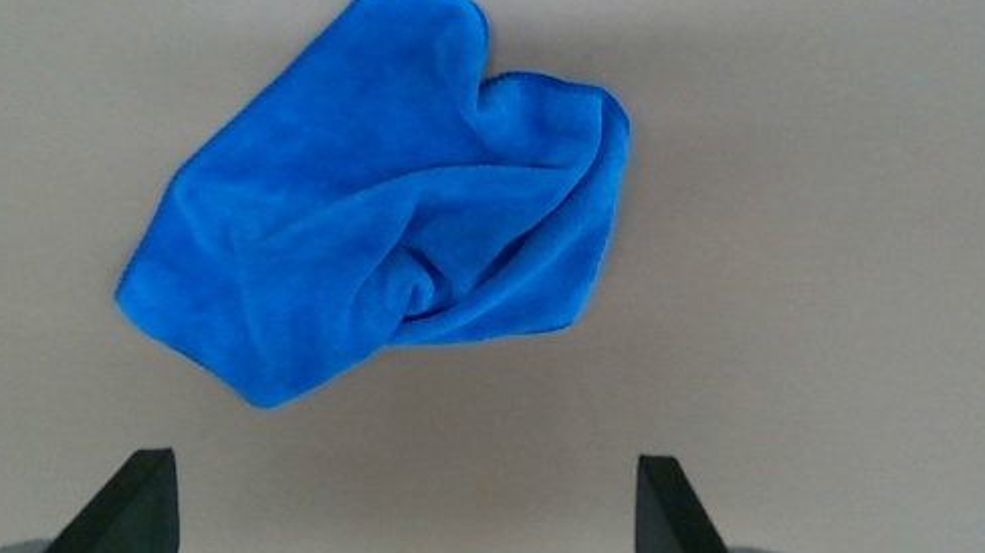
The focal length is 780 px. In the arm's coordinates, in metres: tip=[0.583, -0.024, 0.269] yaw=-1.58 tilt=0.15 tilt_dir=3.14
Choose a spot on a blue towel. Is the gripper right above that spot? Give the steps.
Blue towel: at (394, 198)
Spot straight below the gripper: (438, 172)
Gap right in the image ≈ -0.024 m
Gap up in the image ≈ -0.013 m
Image right, in the arm's axes = (cos(yaw), sin(yaw)) = (cos(-1.58), sin(-1.58)) = (-0.009, -1.000)
Image up, in the arm's axes = (-sin(yaw), cos(yaw)) = (1.000, -0.009)
Move = gap right * image right + gap up * image up = -0.024 * (-0.009, -1.000) + (-0.013) * (1.000, -0.009) = (-0.013, 0.024) m
Target = tip + move = (0.583, -0.024) + (-0.013, 0.024) = (0.570, 0.000) m
Length of the move = sqrt((-0.013)^2 + 0.024^2) = 0.027 m
Lined up (within 0.02 m)? 0.027 >= 0.02, so no
